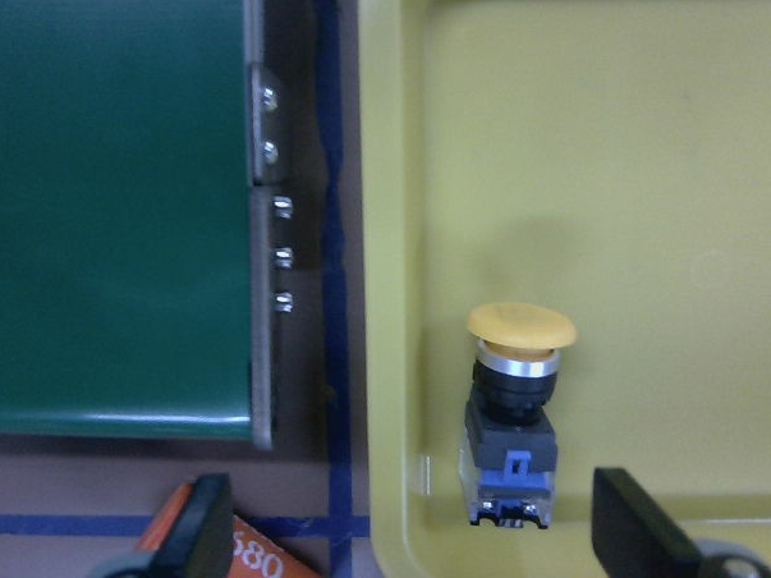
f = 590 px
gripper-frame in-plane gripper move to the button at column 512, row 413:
Right: 41 mm; up: 1 mm
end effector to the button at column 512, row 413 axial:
53 mm
